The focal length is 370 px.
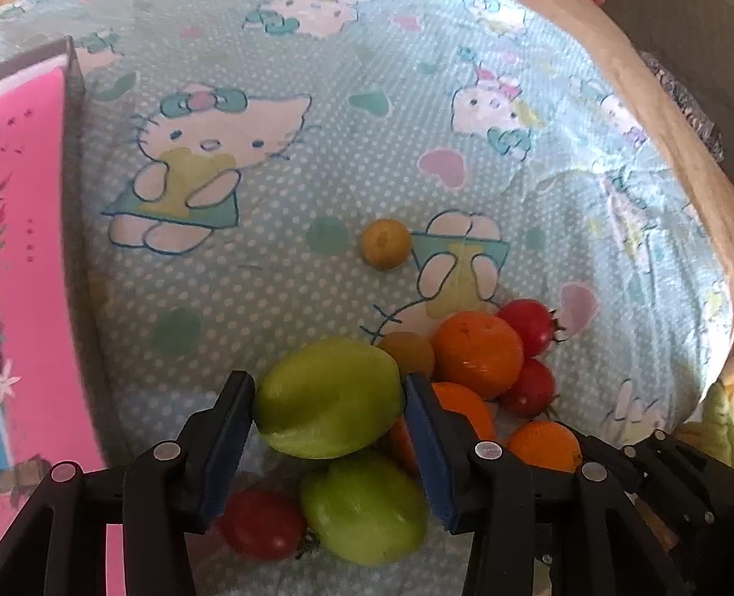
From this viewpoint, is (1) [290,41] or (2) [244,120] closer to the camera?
(2) [244,120]

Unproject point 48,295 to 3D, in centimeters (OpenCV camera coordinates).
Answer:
(-13.0, 0.0, 10.9)

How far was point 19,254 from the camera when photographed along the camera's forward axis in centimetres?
10.7

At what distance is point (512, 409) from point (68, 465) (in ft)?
0.572

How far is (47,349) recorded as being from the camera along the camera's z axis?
10.4 centimetres

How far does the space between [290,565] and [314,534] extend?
0.018 metres

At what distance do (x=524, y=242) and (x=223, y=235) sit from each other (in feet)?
0.552

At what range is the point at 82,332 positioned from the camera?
0.325 feet

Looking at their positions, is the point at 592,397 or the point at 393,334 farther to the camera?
the point at 592,397

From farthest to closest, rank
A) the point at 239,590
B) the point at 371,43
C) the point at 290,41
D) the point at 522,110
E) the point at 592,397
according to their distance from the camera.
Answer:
the point at 522,110, the point at 371,43, the point at 290,41, the point at 592,397, the point at 239,590

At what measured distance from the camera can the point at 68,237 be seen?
0.335 feet

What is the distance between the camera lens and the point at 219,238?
14.9 centimetres

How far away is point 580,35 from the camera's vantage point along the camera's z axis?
1.487ft

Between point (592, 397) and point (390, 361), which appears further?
point (592, 397)

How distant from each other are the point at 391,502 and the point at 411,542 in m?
0.021

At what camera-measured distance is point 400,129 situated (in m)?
0.207

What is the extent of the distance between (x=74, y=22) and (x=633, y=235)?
51.2cm

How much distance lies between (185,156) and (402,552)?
7.89 inches

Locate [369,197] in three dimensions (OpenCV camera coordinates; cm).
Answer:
(0.2, -5.1, 18.3)

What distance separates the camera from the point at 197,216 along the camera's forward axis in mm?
149

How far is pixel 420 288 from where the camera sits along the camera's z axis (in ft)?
0.586

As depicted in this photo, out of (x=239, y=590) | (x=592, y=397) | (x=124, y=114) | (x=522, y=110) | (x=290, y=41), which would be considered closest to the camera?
(x=239, y=590)

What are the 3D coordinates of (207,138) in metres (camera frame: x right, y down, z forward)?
(-0.081, -0.082, 0.164)
